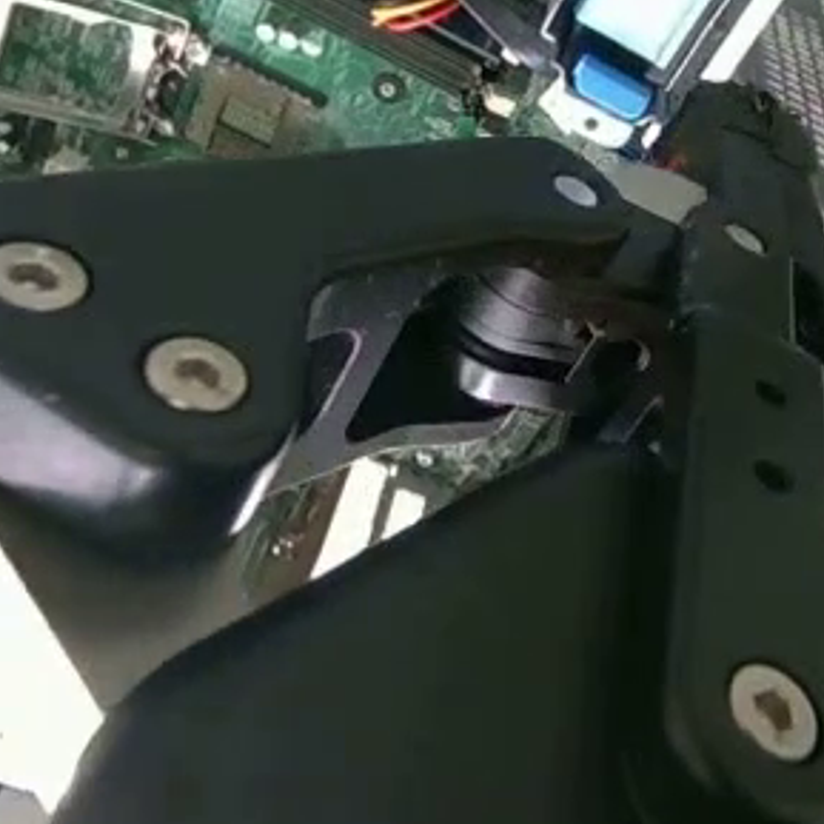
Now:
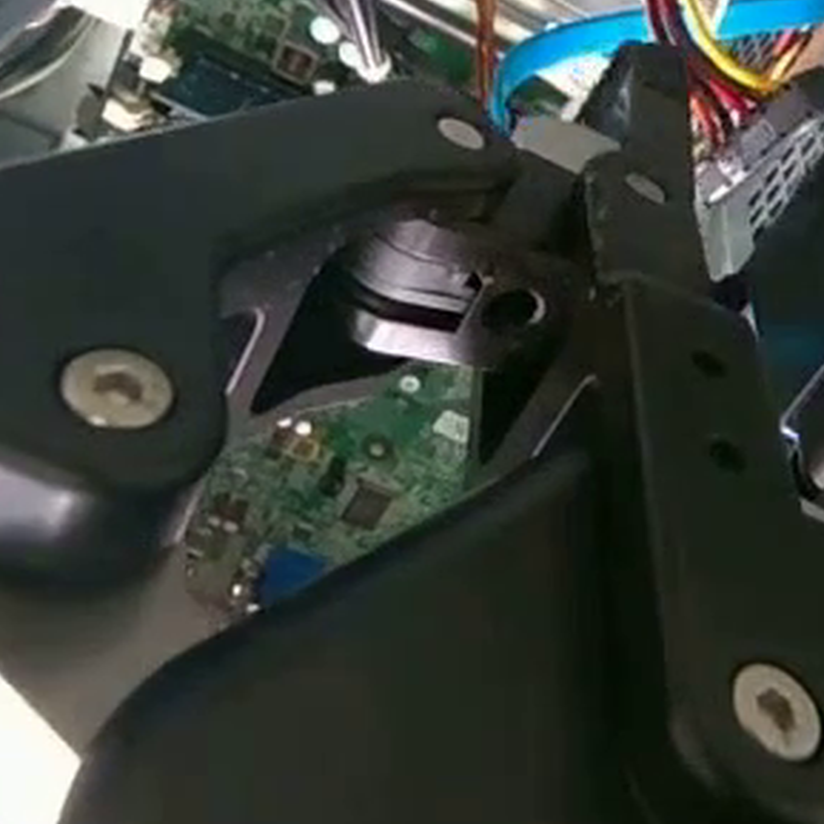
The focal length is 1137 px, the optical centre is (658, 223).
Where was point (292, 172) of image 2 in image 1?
on the gripper
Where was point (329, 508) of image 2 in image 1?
hidden
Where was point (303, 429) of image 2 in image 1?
hidden
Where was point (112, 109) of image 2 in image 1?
out of view
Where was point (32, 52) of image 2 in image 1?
out of view
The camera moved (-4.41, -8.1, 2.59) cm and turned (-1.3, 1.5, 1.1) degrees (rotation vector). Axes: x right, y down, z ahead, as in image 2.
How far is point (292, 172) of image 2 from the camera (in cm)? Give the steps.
Match in image 1: it moves with the camera, so can't triangulate
Depth ~ 9.3 cm
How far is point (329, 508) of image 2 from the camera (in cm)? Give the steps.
Match in image 1: hidden, so can't triangulate
Depth ~ 42.1 cm
